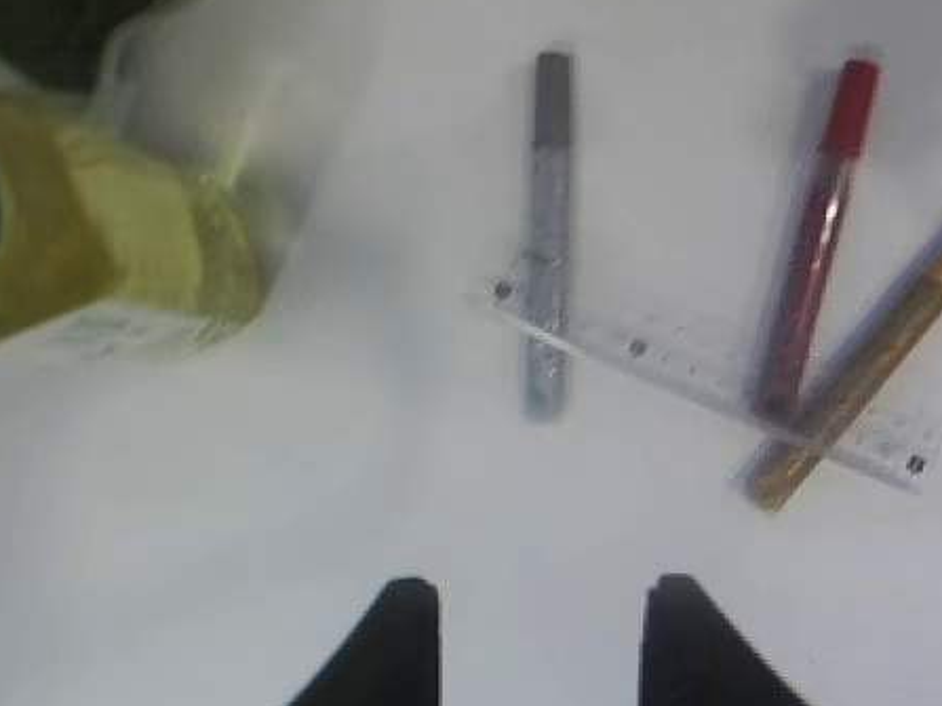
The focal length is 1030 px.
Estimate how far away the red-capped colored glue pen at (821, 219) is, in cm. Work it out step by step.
True size ≈ 12.5 cm
Endpoints: (772, 417), (862, 60)
Size in the image = √((862 − 772)² + (417 − 60)²) = 368 px
Depth = focal length × true size / size in the image = 1030 × 12.5 / 368 = 35.0 cm
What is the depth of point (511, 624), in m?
0.372
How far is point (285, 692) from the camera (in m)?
0.378
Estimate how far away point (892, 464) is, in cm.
35.7
